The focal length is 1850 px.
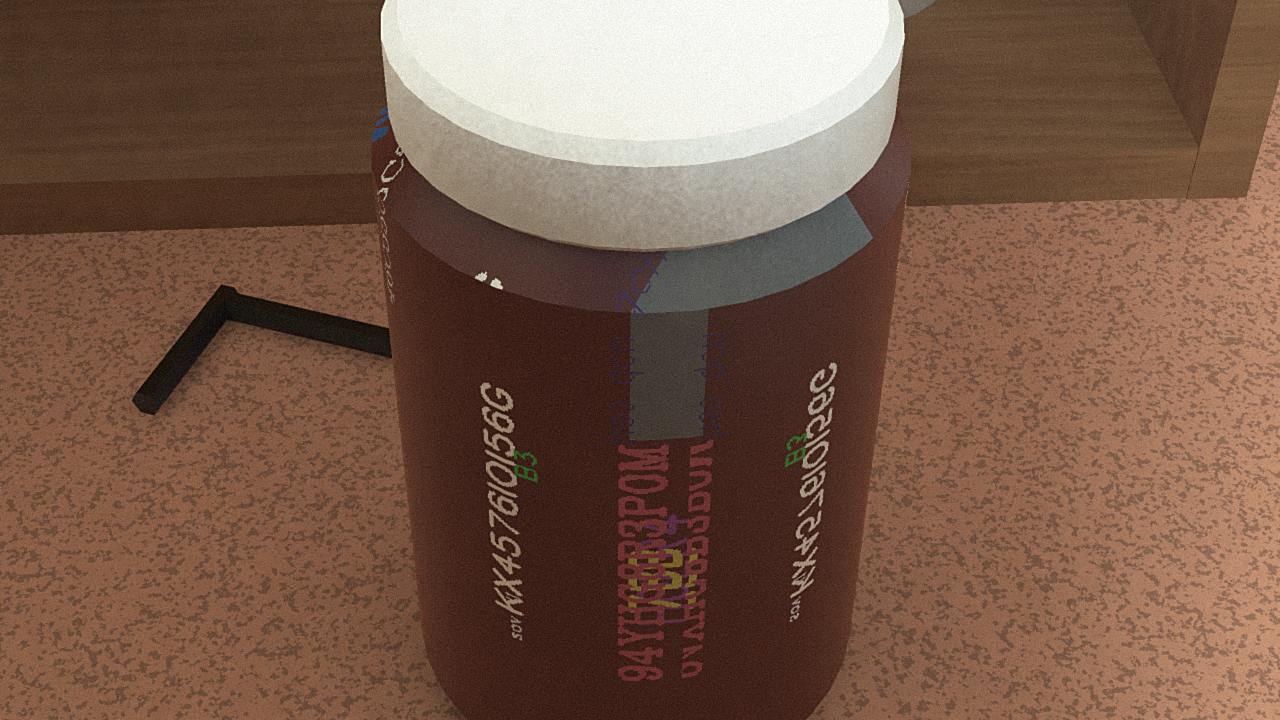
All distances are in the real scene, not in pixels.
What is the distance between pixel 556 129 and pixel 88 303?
18.3cm

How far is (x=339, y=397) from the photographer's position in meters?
0.333

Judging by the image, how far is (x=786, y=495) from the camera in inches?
9.17

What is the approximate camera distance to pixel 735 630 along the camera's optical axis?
0.246 meters

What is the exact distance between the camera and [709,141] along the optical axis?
7.72 inches

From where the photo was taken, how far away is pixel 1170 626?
29.5 cm

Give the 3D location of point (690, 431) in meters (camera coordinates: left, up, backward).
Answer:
(-0.006, -0.008, -0.218)

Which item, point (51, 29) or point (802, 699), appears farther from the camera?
point (51, 29)

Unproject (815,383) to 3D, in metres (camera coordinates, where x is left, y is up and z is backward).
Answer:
(-0.021, -0.003, -0.223)

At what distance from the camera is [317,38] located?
39.9 centimetres

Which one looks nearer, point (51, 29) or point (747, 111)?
point (747, 111)

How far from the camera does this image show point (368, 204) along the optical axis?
0.368 m

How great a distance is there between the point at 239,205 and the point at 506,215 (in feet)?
0.572

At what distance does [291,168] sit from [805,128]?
185mm

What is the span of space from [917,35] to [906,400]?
10.4cm

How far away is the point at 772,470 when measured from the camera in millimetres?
228

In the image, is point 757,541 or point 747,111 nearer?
point 747,111

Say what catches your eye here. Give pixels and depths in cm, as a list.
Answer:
- jar [639,341]: 20.8 cm
